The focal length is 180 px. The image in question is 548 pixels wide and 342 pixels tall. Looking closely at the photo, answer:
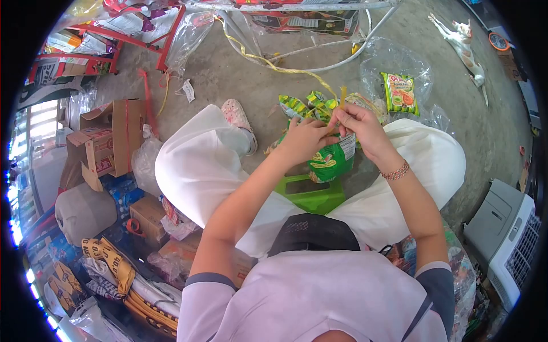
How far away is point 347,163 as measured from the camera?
16.56 inches

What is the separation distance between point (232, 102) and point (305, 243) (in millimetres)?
619

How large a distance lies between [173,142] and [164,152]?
1.33 inches

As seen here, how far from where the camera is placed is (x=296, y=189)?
830mm

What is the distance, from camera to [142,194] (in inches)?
35.77

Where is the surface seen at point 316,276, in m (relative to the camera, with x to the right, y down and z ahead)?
(0.051, 0.132, 0.201)

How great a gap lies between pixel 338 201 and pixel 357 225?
0.528 ft

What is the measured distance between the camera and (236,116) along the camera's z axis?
690mm

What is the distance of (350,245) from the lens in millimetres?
328

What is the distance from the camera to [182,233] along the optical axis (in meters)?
0.824

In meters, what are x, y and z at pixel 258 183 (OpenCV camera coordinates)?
(-0.035, 0.012, 0.326)

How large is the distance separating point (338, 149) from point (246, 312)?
0.365 metres

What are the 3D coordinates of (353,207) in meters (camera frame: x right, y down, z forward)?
(0.193, 0.078, 0.409)

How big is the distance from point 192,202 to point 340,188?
1.563 ft

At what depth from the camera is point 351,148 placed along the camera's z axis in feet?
1.260

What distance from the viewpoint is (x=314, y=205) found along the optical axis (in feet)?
1.831

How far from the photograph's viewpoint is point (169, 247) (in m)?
0.770
